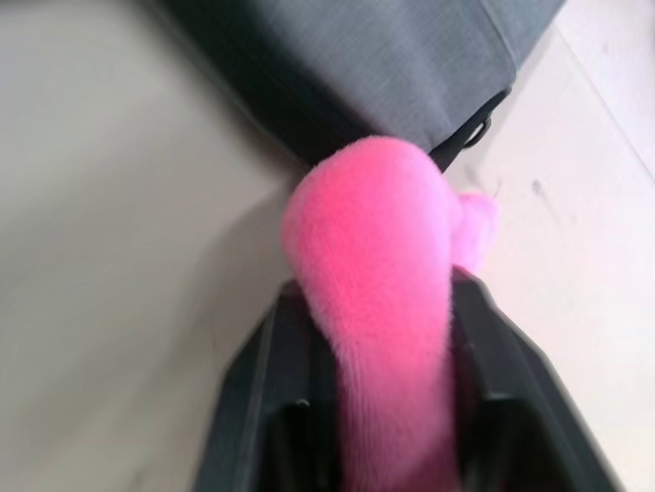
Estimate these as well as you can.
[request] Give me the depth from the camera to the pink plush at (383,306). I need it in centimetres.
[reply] 6.3
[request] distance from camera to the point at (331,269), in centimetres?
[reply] 6.5
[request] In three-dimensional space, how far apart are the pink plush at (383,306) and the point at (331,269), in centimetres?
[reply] 1.0
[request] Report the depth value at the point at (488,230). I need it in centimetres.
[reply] 11.3
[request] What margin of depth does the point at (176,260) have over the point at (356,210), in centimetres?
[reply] 3.5
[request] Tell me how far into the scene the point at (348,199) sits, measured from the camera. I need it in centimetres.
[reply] 6.9
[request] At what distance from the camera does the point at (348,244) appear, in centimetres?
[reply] 6.6
